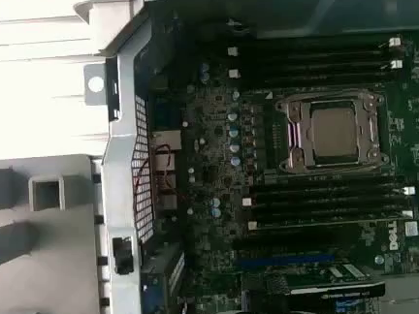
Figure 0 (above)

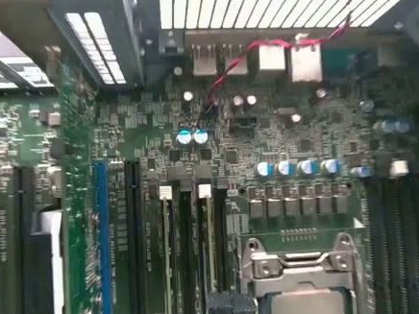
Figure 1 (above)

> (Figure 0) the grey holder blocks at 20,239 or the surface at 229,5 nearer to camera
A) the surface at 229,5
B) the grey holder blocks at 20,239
A)
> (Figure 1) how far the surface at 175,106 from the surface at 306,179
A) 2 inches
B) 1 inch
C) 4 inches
C)
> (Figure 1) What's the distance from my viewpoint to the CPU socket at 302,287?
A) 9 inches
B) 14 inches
A)
